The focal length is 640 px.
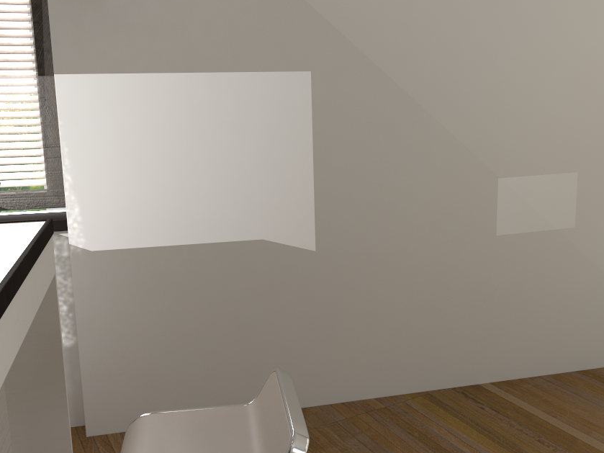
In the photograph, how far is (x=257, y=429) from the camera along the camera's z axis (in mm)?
1577

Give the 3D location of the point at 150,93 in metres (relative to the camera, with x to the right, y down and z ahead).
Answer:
(-0.65, -0.57, 2.75)

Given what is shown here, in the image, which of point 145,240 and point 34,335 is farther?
point 145,240

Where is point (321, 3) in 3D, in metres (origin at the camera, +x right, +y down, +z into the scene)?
(0.09, -0.99, 2.84)

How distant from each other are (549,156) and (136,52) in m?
2.09

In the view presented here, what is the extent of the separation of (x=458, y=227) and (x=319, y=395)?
1.10m

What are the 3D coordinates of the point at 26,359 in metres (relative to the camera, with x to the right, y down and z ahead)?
(-0.99, 0.48, 2.31)

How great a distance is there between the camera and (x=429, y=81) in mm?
3035

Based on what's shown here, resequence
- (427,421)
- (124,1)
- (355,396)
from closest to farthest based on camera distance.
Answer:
(124,1)
(427,421)
(355,396)

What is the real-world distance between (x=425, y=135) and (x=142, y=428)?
2.01 meters

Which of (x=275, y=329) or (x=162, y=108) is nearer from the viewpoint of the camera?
(x=162, y=108)

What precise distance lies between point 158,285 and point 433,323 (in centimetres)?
140

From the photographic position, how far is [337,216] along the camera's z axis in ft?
10.0

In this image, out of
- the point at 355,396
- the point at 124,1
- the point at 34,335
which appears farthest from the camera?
the point at 355,396

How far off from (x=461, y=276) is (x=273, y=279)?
985 mm

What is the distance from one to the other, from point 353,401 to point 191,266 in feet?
3.62

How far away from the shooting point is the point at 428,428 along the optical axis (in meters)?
3.01

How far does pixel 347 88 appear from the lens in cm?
295

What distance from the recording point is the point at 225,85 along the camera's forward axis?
2812mm

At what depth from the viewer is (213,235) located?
9.63 feet

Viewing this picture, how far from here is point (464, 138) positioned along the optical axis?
314cm

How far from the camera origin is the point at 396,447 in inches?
112

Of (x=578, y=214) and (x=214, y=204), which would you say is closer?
(x=214, y=204)
